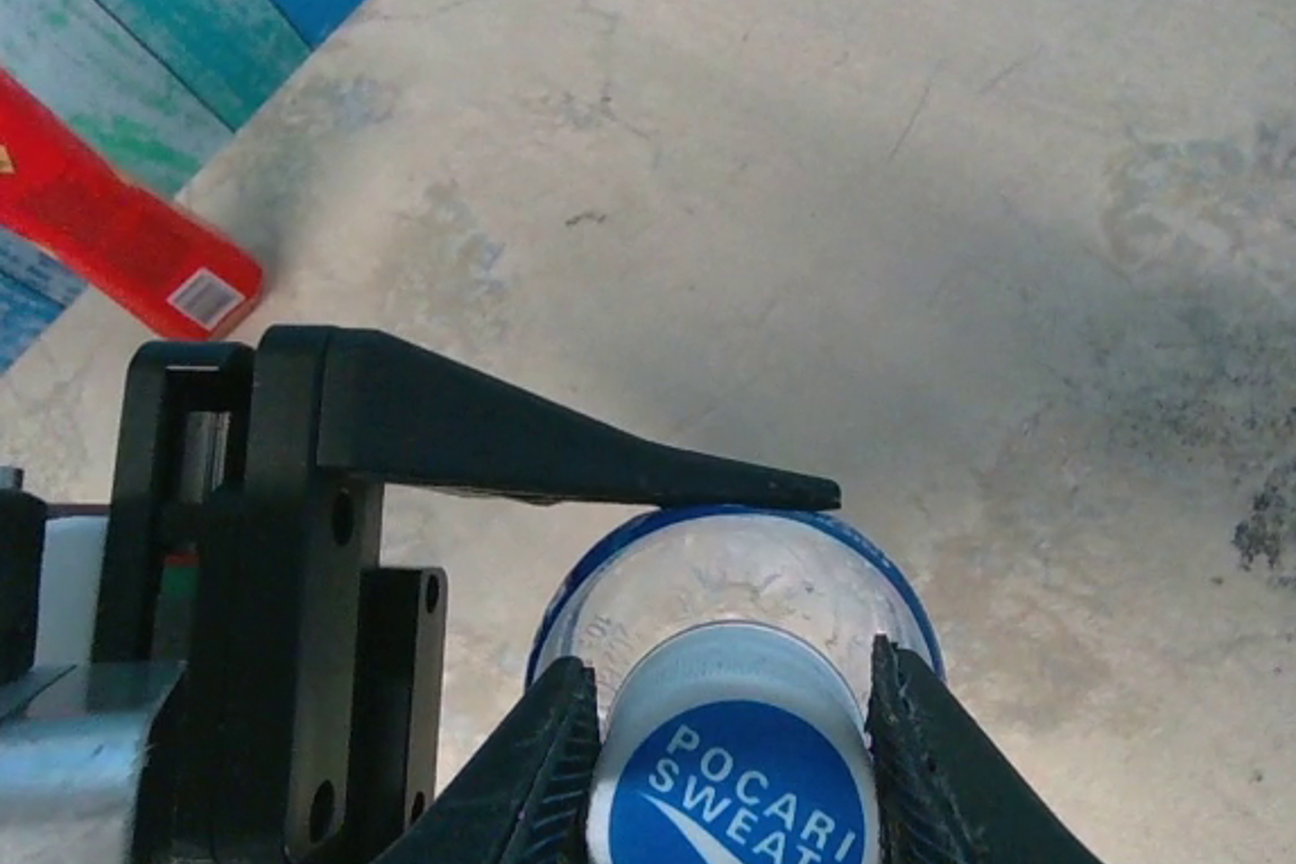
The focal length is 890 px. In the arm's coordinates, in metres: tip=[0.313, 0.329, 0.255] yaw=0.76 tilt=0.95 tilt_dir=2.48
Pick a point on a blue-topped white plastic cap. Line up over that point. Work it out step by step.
Blue-topped white plastic cap: pixel (731, 810)
Going straight down, the gripper lands at: (737, 701)
Error right in the image ≈ 0.001 m
Error up in the image ≈ -0.011 m
Image right, in the arm's axes = (cos(yaw), sin(yaw)) = (cos(0.76), sin(0.76)) = (0.725, 0.689)
Image up, in the arm's axes = (-sin(yaw), cos(yaw)) = (-0.689, 0.725)
Move = error right · image right + error up · image up = 0.001 · (0.725, 0.689) + (-0.011) · (-0.689, 0.725) = (0.008, -0.007) m
Target = tip + move = (0.313, 0.329) + (0.008, -0.007) = (0.321, 0.322) m
Length of the move = √(0.008² + (-0.007)²) = 0.011 m
Lined up before moving (within 0.02 m)? 0.011 < 0.02, so yes
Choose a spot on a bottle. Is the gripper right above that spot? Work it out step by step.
Bottle: pixel (727, 625)
Going straight down, the gripper lands at: (737, 701)
Error right in the image ≈ 0.000 m
Error up in the image ≈ 0.008 m
Image right, in the arm's axes = (cos(yaw), sin(yaw)) = (cos(0.76), sin(0.76)) = (0.725, 0.689)
Image up, in the arm's axes = (-sin(yaw), cos(yaw)) = (-0.689, 0.725)
Move = error right · image right + error up · image up = 0.000 · (0.725, 0.689) + 0.008 · (-0.689, 0.725) = (-0.006, 0.006) m
Target = tip + move = (0.313, 0.329) + (-0.006, 0.006) = (0.307, 0.335) m
Length of the move = √((-0.006)² + 0.006²) = 0.008 m
Lined up (within 0.02 m)? 0.008 < 0.02, so yes
